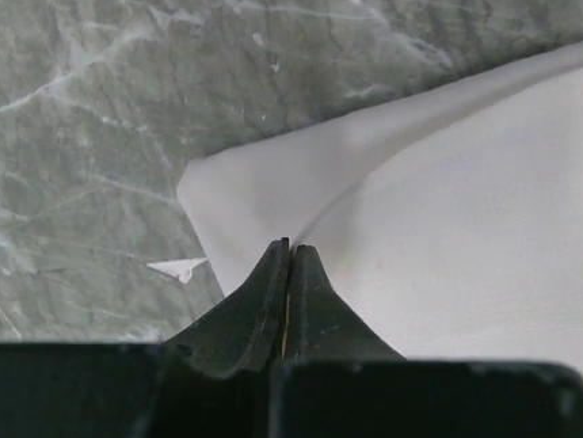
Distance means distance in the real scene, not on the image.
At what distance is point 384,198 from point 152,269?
10.1 cm

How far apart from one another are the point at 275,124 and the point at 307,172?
2.2cm

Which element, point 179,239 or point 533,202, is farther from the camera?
point 179,239

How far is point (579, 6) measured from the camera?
15.7 cm

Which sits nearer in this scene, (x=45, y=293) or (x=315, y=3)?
(x=315, y=3)

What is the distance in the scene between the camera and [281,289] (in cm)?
11.0

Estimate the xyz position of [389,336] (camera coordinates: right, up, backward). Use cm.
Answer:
(3.7, -4.4, -19.7)

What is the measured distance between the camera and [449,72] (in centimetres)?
17.2

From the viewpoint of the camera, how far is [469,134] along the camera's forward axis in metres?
0.17

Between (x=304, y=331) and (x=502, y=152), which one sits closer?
(x=304, y=331)

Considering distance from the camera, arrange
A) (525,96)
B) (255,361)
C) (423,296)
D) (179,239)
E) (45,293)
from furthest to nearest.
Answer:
(45,293)
(179,239)
(423,296)
(525,96)
(255,361)

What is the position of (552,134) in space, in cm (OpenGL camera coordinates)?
(8.3, 2.7, -16.3)

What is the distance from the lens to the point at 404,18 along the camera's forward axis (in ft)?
0.56

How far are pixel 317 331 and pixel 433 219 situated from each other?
0.11 metres

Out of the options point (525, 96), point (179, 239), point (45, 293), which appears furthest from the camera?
point (45, 293)

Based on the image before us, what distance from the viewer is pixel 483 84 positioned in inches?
6.54

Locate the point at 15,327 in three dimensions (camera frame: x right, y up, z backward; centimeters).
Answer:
(-12.7, -5.0, -25.2)

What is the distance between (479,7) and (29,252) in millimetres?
208

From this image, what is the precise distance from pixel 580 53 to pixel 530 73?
0.01 m

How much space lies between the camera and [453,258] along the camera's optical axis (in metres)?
0.18

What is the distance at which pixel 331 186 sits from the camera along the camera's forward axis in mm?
191

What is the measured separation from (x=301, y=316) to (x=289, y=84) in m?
0.12

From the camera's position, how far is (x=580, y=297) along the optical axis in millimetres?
175
